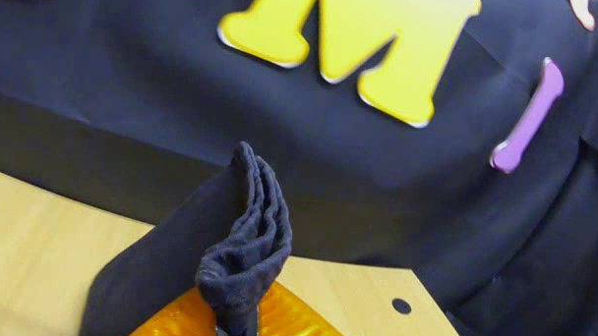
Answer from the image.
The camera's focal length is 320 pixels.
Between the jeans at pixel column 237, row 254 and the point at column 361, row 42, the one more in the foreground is the jeans at pixel column 237, row 254.
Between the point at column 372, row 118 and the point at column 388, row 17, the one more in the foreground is the point at column 388, row 17.
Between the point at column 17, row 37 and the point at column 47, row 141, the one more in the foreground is the point at column 17, row 37.
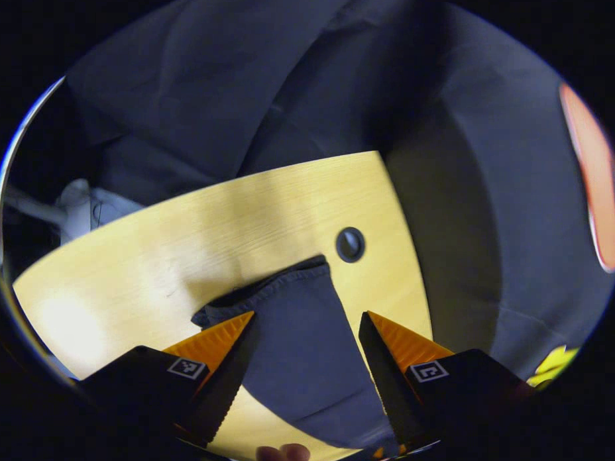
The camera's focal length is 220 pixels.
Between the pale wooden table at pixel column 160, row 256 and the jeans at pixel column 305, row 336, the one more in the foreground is the pale wooden table.
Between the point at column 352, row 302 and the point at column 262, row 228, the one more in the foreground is the point at column 262, row 228.
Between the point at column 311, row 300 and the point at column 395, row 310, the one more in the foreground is the point at column 311, row 300.
